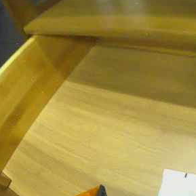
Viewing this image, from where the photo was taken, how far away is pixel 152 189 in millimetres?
200

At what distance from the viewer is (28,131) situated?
31.6 cm

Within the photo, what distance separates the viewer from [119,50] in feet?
1.18

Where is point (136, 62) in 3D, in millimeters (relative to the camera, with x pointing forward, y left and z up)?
(327, -57, 62)

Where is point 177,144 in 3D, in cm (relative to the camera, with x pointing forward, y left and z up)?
(22.0, -8.2, -5.8)

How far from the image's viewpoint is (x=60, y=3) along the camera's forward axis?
1.040 ft

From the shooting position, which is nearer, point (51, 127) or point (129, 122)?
point (129, 122)

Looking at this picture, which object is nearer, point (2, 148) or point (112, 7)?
point (112, 7)

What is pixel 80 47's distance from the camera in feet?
1.20

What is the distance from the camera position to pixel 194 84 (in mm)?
261

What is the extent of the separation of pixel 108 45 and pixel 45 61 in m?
0.12

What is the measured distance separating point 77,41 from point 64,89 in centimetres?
9.2

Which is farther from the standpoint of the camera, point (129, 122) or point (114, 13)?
point (129, 122)

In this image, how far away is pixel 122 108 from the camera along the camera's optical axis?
28.0 cm

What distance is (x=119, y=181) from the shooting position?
0.719ft

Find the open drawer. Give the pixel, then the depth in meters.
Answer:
(191, 128), 0.226 meters

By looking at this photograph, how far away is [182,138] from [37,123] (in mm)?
204

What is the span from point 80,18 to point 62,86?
0.460 feet
